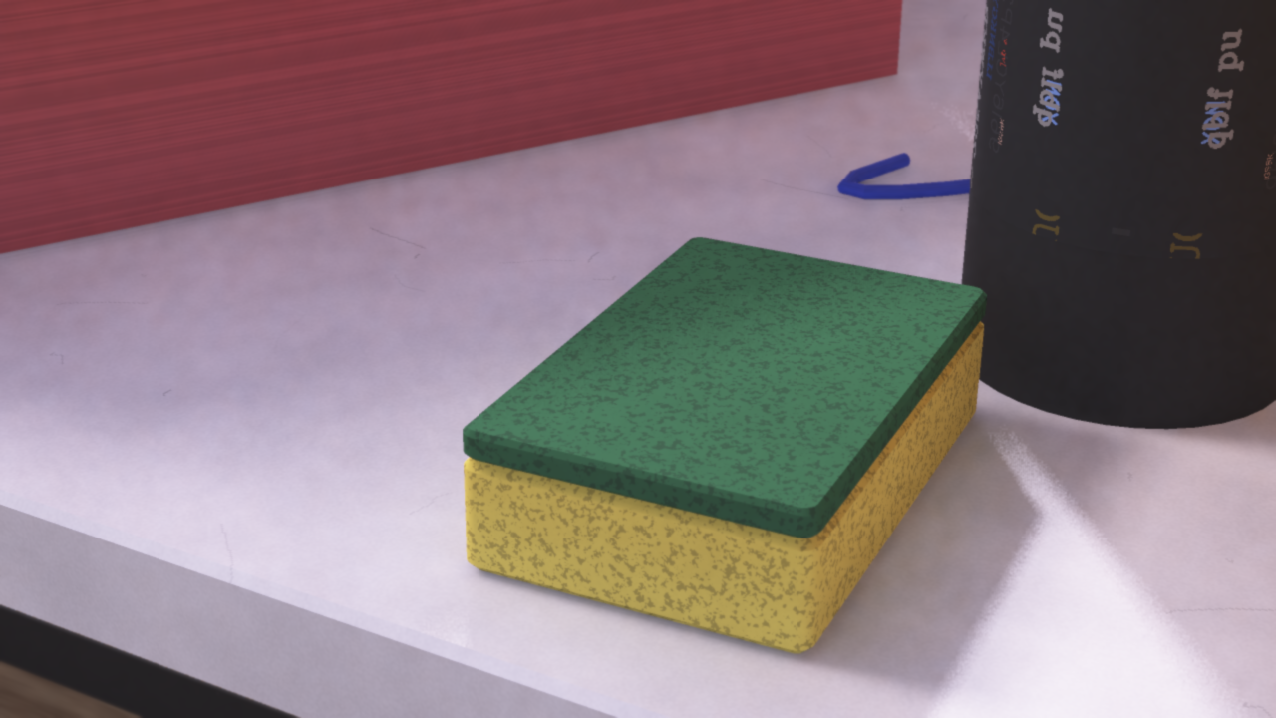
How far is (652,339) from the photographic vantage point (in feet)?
1.268

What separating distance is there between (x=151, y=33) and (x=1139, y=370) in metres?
0.264

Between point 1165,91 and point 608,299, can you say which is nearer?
point 1165,91

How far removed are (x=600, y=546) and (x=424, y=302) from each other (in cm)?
14.6

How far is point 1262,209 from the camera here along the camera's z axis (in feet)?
1.317

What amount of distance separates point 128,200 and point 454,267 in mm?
92

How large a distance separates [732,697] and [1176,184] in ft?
0.488

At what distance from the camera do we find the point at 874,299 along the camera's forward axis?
406 mm

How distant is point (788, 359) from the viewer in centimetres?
37.9

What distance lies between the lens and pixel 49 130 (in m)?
0.495

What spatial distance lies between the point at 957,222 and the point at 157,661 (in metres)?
0.254

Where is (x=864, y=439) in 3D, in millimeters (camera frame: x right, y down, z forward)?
(41, 15, 349)

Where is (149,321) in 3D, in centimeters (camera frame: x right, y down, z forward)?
(-11.8, -0.9, 46.5)

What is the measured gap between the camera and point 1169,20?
38.2 cm

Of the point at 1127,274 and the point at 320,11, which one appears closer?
the point at 1127,274

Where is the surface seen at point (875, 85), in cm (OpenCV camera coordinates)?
(7.9, -9.1, 64.3)

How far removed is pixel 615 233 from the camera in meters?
0.520

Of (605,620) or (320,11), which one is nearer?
(605,620)

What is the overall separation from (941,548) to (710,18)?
0.270 metres

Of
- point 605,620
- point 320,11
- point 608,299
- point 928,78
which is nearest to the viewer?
point 605,620

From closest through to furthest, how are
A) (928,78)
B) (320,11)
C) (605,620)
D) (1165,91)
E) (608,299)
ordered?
(605,620), (1165,91), (608,299), (320,11), (928,78)

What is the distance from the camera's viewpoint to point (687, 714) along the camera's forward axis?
0.323 metres

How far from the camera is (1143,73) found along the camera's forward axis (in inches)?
15.25
